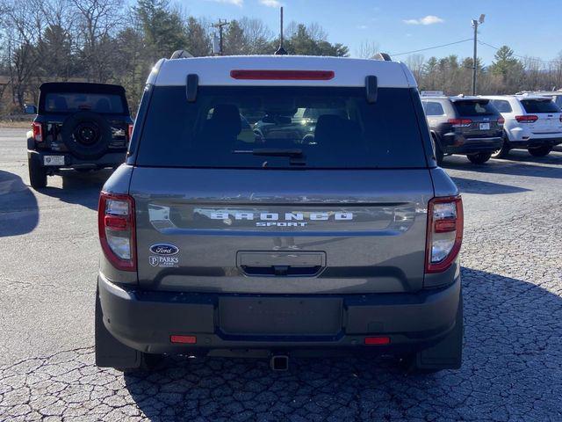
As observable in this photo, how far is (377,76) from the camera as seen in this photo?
9.45 feet

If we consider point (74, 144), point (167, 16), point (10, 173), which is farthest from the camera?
point (167, 16)

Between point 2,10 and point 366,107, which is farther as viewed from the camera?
point 2,10

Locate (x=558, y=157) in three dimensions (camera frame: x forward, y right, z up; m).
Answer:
(15.90, 8.30, 1.59)

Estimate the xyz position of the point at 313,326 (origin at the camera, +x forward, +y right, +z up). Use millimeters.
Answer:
(2629, 163, -572)

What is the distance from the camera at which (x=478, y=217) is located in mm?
8062

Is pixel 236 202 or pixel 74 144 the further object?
pixel 74 144

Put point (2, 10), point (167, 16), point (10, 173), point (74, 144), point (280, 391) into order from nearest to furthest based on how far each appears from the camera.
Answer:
point (280, 391)
point (74, 144)
point (10, 173)
point (2, 10)
point (167, 16)

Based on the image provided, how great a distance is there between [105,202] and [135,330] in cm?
66

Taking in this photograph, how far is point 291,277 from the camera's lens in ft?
8.58

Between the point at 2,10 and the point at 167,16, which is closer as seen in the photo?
the point at 2,10

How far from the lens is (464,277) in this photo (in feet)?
17.4

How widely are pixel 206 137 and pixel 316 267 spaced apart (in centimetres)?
88

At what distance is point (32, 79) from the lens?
49.2 meters

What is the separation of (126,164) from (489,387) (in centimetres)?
254

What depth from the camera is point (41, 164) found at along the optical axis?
9.64 meters

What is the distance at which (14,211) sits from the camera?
830 cm

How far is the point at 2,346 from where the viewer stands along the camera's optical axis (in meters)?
3.79

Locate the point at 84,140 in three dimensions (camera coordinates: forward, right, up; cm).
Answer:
(934, -345, 124)

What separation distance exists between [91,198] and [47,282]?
454 cm

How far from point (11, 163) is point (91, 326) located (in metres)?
11.6

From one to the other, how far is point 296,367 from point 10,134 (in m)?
26.4

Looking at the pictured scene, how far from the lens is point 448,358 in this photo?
3092 mm
